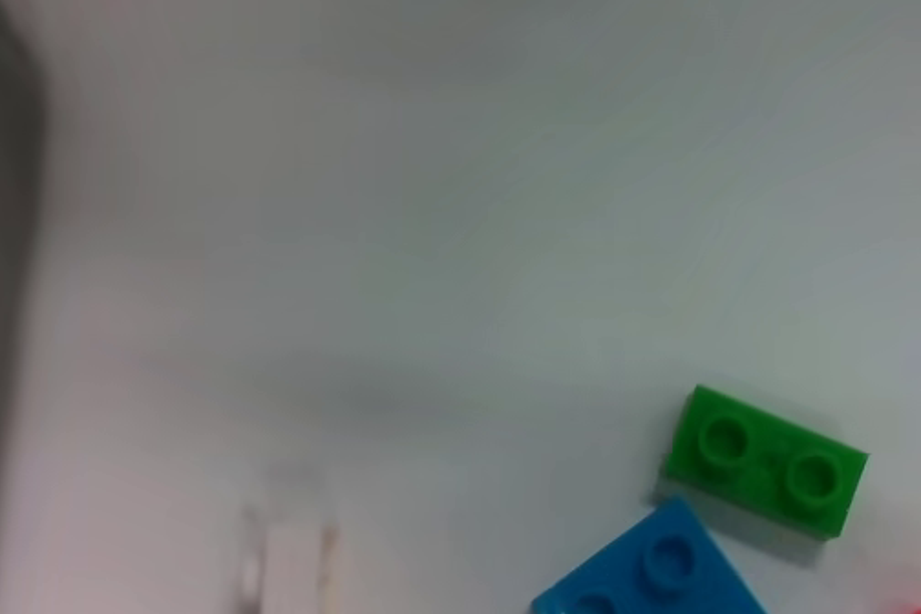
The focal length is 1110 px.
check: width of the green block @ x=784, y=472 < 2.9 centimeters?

Yes

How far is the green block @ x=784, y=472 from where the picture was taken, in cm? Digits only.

19

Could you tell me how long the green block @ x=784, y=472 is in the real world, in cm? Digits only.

3

